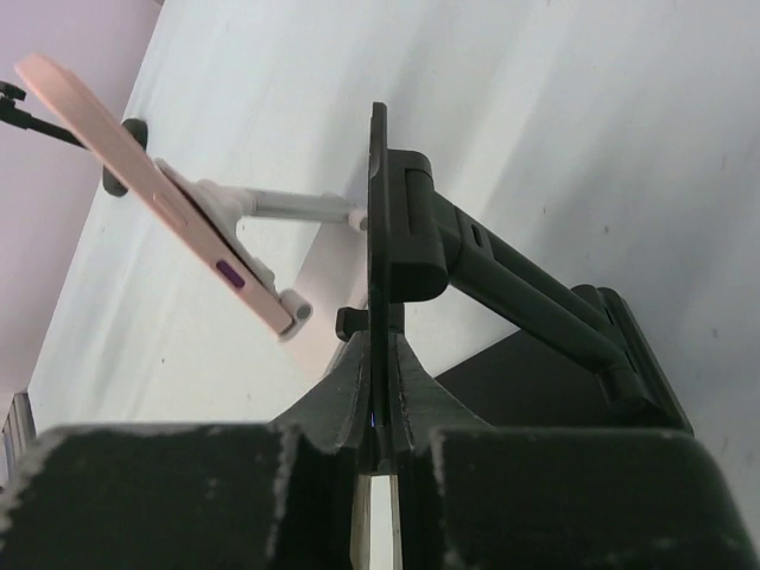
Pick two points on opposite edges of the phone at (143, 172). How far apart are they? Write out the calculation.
Actual size ≈ 15.4 cm
Endpoints: (26, 57), (300, 327)
Size in the image = √((300 - 26)² + (327 - 57)²) = 385 px
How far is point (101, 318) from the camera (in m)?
0.590
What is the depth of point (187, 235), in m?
0.186
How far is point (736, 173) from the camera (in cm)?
16.8
